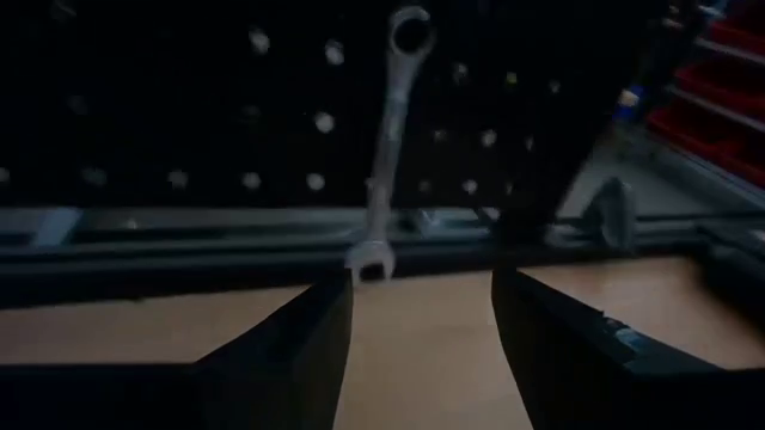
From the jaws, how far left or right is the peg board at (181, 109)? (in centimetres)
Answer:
Left: 10.0 cm.
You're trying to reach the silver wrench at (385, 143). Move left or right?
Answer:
Left.
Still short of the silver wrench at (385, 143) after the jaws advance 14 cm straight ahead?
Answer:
No.
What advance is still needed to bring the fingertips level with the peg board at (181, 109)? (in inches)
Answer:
3.0 in.
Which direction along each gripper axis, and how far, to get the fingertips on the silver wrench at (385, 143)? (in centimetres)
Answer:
Left: 1.0 cm, up: 2.3 cm, forward: 10.9 cm.
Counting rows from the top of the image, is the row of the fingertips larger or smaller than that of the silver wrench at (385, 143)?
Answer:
Larger.
